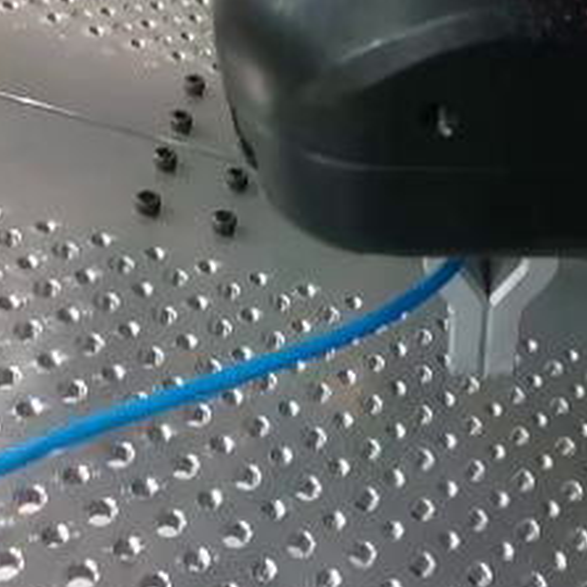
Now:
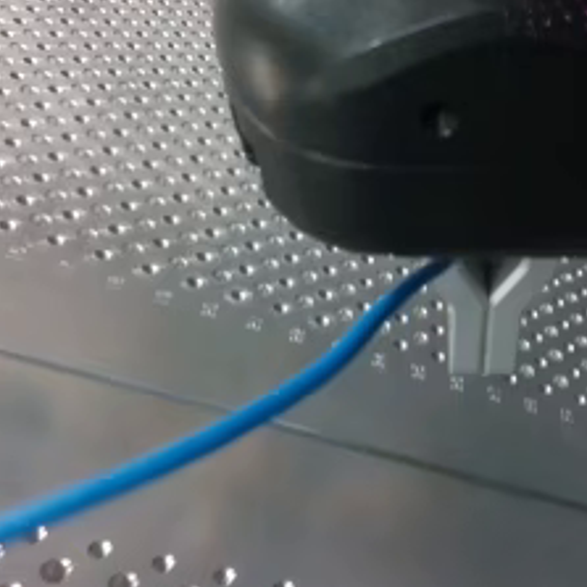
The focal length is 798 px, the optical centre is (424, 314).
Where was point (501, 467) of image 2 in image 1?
out of view
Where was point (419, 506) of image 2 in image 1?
out of view
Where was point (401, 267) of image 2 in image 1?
out of view
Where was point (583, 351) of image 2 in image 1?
out of view
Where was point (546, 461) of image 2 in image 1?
out of view
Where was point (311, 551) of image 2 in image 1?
out of view
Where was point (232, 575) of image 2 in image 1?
out of view
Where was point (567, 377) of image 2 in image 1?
out of view
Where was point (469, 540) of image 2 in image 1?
out of view
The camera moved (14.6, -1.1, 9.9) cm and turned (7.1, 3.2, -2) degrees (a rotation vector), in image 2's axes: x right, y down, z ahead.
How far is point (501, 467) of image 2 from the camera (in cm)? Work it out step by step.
Same point in image 1: out of view, so can't triangulate
Depth ≈ 35.2 cm
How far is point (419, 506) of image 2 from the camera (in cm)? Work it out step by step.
Same point in image 1: out of view, so can't triangulate
Depth ≈ 31.7 cm
